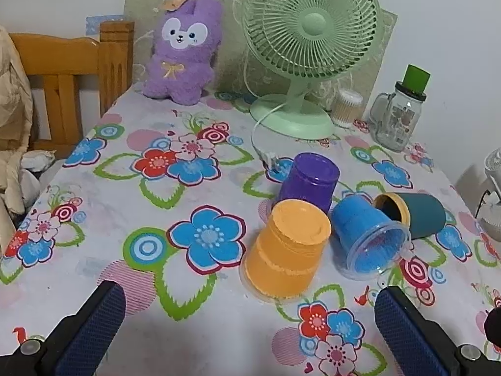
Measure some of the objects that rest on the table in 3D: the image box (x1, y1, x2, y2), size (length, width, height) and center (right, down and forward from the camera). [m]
1. orange plastic cup: [243, 199, 331, 298]; [0.059, 0.051, 0.080]; [0.028, 0.061, 0.264] m

